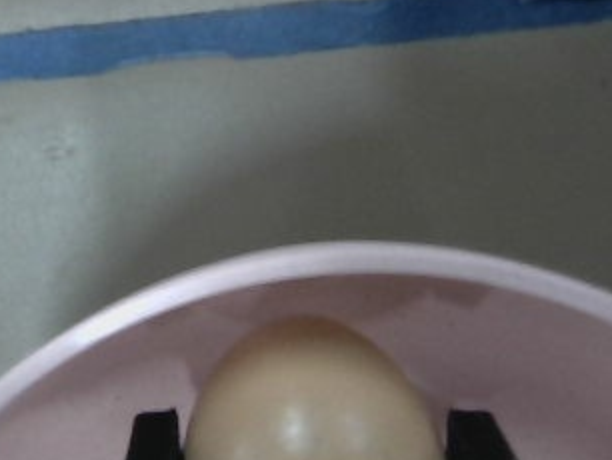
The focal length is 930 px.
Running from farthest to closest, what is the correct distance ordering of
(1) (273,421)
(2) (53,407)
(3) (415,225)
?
(3) (415,225) → (2) (53,407) → (1) (273,421)

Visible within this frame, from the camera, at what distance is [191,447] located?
14.3 cm

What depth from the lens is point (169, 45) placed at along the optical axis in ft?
0.585

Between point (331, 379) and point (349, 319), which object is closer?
point (331, 379)

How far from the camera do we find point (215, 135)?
18.3 centimetres

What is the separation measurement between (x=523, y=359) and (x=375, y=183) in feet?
0.141

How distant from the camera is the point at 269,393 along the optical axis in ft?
0.451

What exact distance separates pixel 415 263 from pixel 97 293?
0.216 feet

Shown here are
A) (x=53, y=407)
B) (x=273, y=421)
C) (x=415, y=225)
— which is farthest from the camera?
(x=415, y=225)

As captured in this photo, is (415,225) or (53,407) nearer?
(53,407)

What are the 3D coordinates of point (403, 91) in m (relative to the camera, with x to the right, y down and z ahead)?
(0.019, -0.027, 0.183)

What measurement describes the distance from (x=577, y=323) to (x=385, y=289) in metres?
0.035

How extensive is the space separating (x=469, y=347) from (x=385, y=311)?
0.056 feet

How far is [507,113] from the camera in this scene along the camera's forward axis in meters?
0.184

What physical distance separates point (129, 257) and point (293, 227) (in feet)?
0.111

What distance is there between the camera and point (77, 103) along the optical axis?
0.180 m

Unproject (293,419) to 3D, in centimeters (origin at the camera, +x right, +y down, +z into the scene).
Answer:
(-0.2, 2.7, 13.5)

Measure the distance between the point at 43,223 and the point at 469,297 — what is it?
0.278ft

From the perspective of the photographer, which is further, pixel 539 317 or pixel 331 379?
pixel 539 317

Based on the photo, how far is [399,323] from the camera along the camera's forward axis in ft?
0.592

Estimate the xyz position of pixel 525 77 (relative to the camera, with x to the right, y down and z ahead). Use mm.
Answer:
(43, -30, 183)

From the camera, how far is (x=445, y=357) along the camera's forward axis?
182 mm

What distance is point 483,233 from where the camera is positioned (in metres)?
0.189
